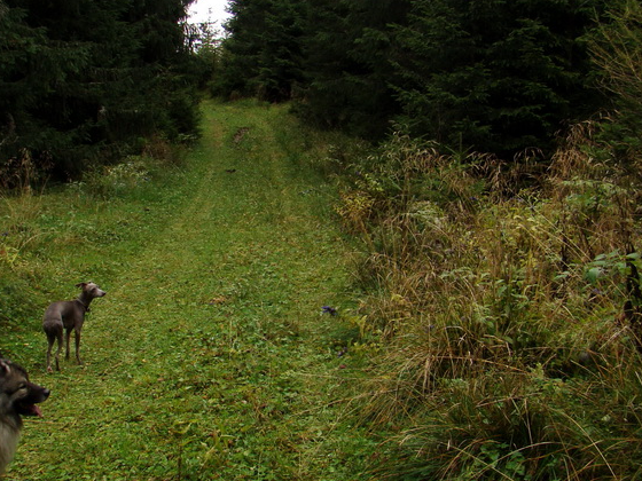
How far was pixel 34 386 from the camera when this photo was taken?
345cm

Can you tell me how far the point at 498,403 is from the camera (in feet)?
11.9

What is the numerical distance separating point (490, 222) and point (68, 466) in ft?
16.0

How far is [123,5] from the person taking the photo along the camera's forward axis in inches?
697

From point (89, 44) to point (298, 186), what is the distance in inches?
281

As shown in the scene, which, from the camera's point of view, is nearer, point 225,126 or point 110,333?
point 110,333

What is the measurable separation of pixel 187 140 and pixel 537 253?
21.8m

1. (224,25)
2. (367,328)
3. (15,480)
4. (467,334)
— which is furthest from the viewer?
(224,25)

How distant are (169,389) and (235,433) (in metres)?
1.05

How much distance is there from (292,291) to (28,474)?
4.80m

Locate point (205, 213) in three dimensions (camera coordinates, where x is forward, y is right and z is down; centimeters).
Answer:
(1449, -303, -71)

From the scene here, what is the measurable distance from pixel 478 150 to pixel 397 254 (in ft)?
21.8

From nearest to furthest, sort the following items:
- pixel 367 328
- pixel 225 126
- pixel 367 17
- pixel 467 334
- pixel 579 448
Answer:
pixel 579 448 < pixel 467 334 < pixel 367 328 < pixel 367 17 < pixel 225 126

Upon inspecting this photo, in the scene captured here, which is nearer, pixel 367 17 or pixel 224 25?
pixel 367 17

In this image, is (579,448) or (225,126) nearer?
(579,448)

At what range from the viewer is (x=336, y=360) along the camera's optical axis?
5877mm

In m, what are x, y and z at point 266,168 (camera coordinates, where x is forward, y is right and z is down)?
(20.93, -2.07, -2.67)

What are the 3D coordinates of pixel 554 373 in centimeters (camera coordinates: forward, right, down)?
(435, 170, 99)

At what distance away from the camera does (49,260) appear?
29.6ft

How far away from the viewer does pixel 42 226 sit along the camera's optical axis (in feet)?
34.1

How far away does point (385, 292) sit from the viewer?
6.62m

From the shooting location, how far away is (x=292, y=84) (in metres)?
31.7

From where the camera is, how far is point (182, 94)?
25.7m
